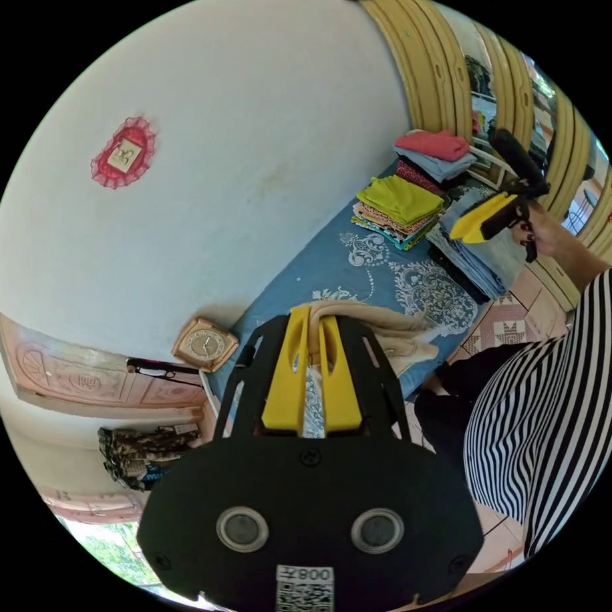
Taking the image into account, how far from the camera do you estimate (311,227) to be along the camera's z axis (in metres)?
1.03

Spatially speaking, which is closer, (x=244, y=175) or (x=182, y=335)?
(x=244, y=175)

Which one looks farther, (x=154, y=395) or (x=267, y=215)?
(x=154, y=395)

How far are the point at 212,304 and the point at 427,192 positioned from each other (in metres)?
1.25

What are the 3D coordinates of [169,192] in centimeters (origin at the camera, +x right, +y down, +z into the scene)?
(-50.0, -42.0, 51.0)

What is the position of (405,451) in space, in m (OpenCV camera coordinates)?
(0.032, 0.046, 0.043)

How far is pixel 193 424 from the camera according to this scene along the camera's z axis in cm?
161.0

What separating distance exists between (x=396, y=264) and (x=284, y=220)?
592 millimetres

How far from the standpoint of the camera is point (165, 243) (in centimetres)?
61.9

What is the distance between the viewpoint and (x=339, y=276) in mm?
945

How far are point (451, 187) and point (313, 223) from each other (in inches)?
31.35

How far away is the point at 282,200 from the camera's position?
818 mm

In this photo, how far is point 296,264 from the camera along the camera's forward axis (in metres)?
1.09

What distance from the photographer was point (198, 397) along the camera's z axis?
61.61 inches

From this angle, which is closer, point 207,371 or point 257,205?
point 257,205

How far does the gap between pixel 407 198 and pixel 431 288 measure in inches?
16.76

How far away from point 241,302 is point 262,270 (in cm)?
24.1

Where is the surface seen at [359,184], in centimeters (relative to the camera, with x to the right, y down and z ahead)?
(31.8, -74.5, 98.9)

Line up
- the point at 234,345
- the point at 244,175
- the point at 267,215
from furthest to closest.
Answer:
the point at 234,345
the point at 267,215
the point at 244,175

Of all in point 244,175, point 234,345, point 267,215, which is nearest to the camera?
point 244,175

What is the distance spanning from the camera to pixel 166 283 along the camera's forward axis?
724mm

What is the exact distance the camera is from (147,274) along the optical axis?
64.1cm

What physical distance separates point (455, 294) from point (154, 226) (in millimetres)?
1252
